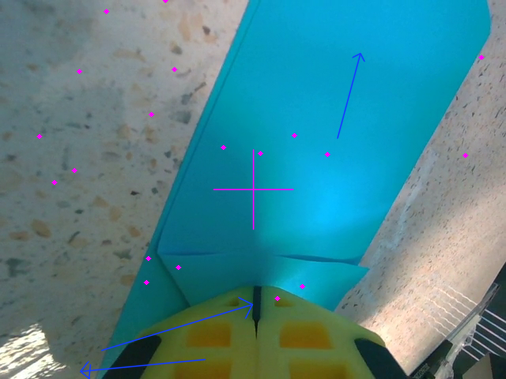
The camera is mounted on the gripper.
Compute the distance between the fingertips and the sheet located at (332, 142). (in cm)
5.2 cm.
